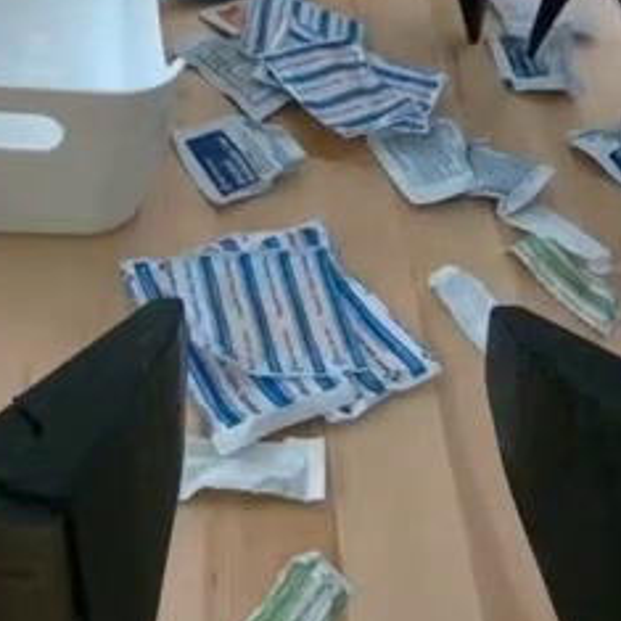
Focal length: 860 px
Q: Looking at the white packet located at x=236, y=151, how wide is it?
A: 49 millimeters
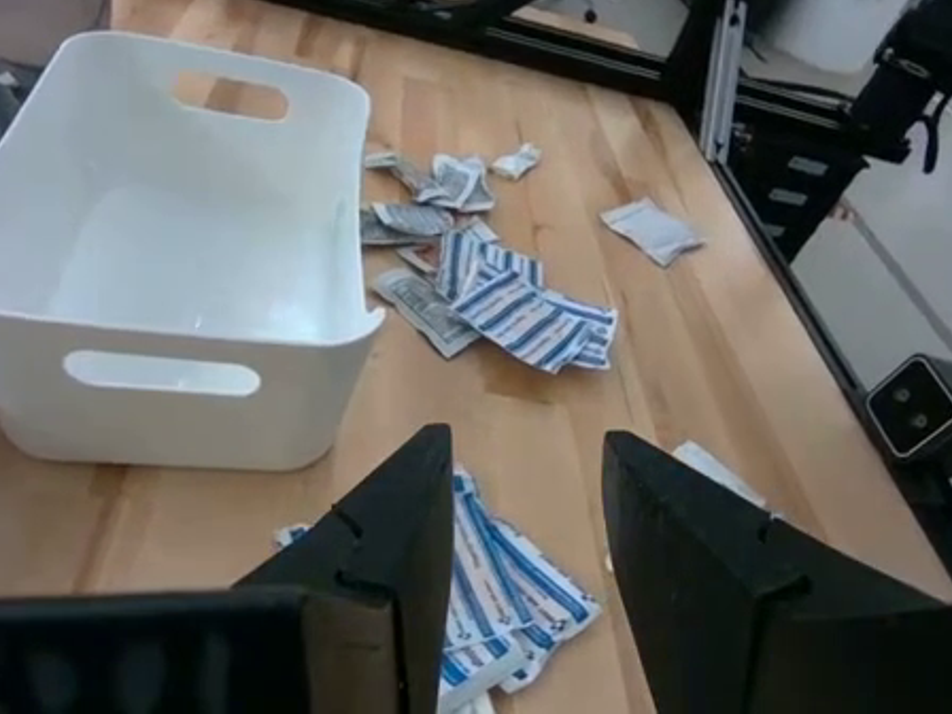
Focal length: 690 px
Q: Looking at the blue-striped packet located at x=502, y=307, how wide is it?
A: 65 millimeters
